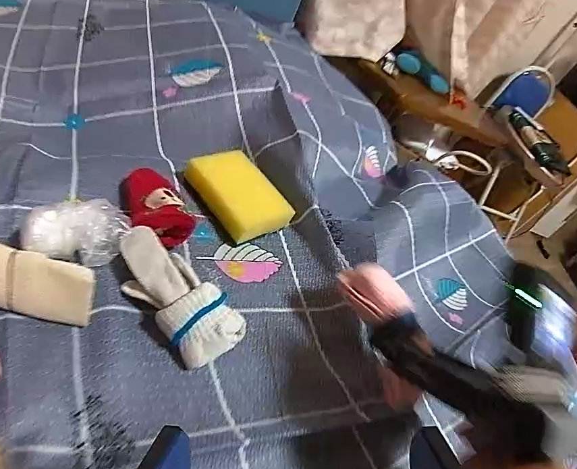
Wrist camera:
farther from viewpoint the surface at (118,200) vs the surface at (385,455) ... the surface at (118,200)
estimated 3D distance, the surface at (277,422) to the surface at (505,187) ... 196.3 centimeters
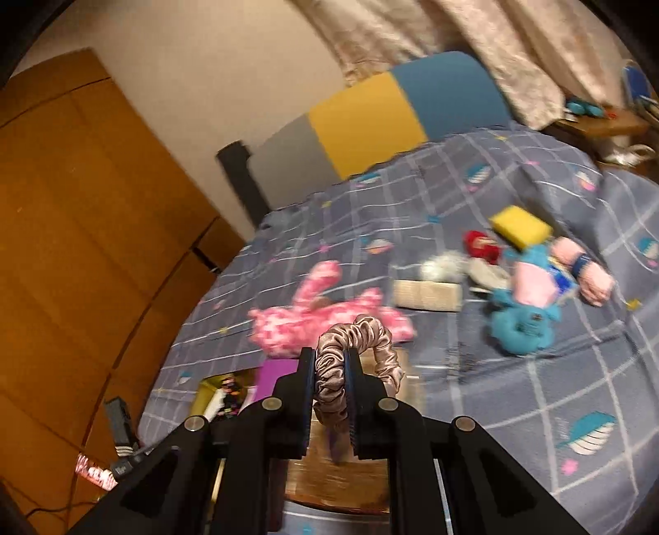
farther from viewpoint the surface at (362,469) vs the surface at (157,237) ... the surface at (157,237)
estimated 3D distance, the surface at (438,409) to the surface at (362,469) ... 14.1 centimeters
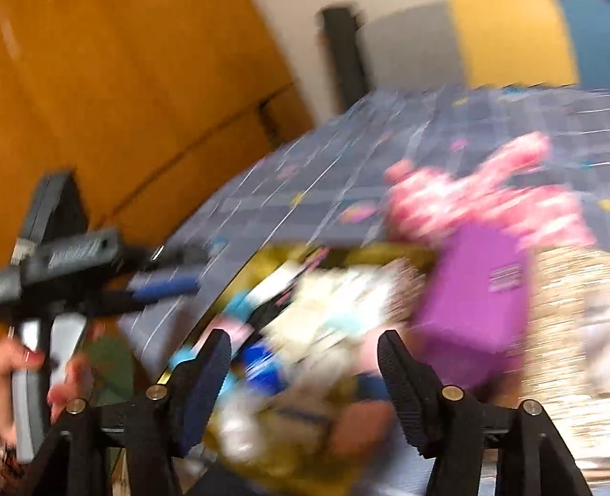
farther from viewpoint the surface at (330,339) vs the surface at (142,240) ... the surface at (142,240)
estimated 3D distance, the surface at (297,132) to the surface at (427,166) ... 100.4 centimeters
